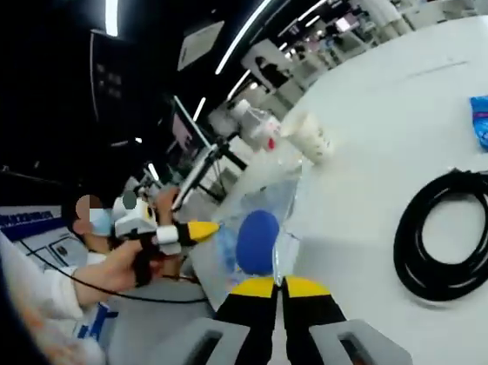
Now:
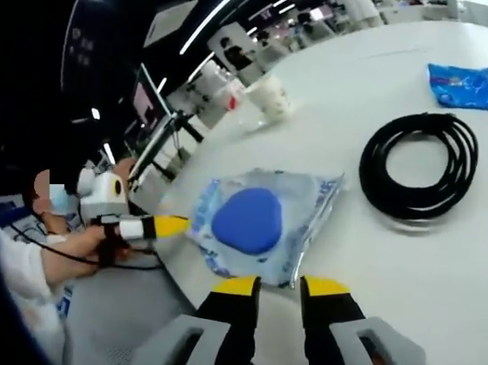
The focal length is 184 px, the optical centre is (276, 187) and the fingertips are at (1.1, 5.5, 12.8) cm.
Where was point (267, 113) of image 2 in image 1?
[306, 155]
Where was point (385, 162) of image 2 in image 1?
[422, 232]
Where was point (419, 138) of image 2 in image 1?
[459, 197]
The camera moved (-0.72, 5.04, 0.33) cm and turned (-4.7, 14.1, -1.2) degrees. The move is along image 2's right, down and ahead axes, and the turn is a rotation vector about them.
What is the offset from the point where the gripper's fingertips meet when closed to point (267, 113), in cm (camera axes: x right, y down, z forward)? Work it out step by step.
Match in image 1: (306, 155)
Lens distortion: too large to triangulate
Estimated depth ≈ 30.8 cm
Right of the camera ≈ -1.6 cm
Down from the camera ≈ -13.2 cm
Offset = (right, down, depth) - fingertips = (-1.6, -13.2, 30.8) - (1.1, 5.5, 12.8) = (-2.7, -18.7, 18.0) cm
Would closing now pinch that exact spot? no
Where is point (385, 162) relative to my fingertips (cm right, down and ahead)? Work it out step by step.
Match in image 1: (422, 232)
Lens distortion: too large to triangulate
Estimated depth ≈ 13.9 cm
Right of the camera ≈ 9.5 cm
Down from the camera ≈ -2.2 cm
Offset = (right, down, depth) - fingertips = (9.5, -2.2, 13.9) - (1.1, 5.5, 12.8) = (8.4, -7.7, 1.1) cm
Would closing now pinch that exact spot? no
